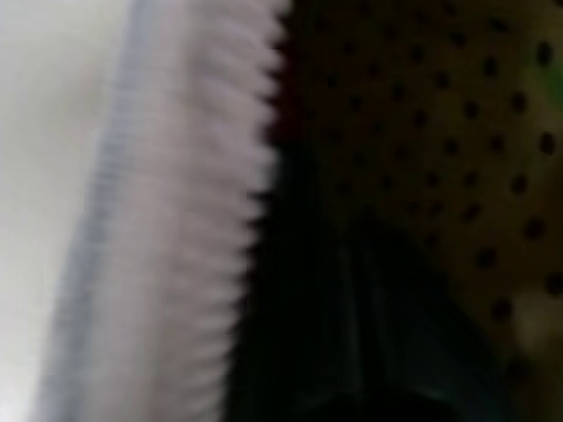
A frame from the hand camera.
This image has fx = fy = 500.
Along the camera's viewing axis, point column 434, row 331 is 0.06 m out.
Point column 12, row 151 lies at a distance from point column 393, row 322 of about 0.11 m.
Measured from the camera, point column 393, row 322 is 0.06 m away.
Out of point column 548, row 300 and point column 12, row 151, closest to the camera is point column 548, row 300.
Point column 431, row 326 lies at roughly 0.06 m from the camera.
